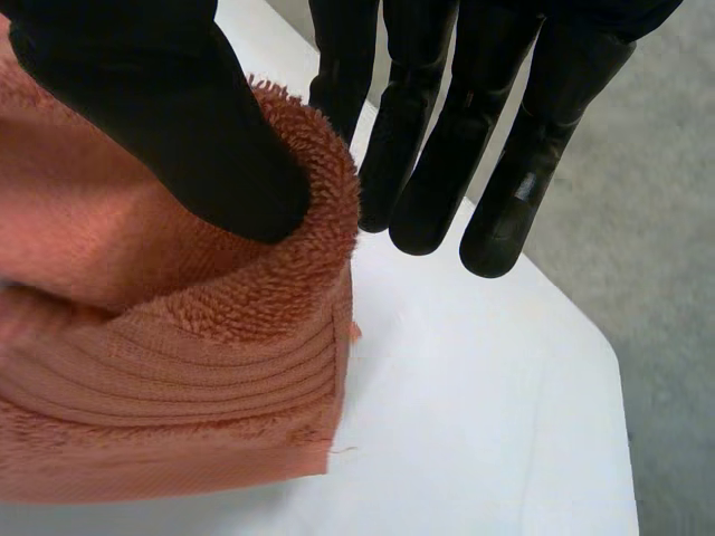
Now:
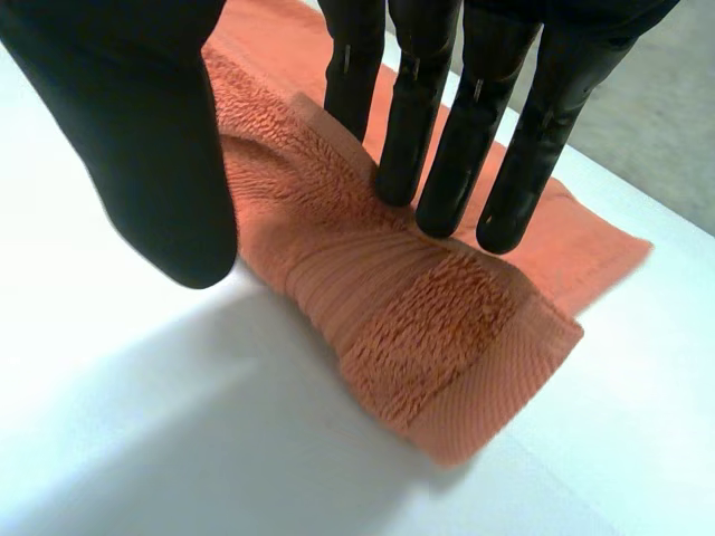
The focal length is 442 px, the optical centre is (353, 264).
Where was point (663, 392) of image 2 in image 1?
[383, 391]
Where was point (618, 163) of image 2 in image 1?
hidden
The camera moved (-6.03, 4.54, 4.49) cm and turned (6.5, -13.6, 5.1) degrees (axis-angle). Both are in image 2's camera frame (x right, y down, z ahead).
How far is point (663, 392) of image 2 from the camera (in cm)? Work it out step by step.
In image 1: (383, 391)
Lens distortion: small
Corrected for the turn = (383, 391) rotated by (-6.5, 13.6, -5.1) degrees = (511, 447)
Disparity in x = 511 - 663 = -152 px
Pixels from centre = 511 - 353 = 158 px
Depth = (focal length × move right - pixels from centre × move ahead) / disparity = (442 × (-6.03) - 158 × 4.49) / (-152) = (-2665.26 - 709.42) / (-152) = -3374.68 / (-152) = 22.2 cm
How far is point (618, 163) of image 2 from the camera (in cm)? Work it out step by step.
In image 1: hidden, so can't triangulate
Depth by eye ≈ 57.8 cm
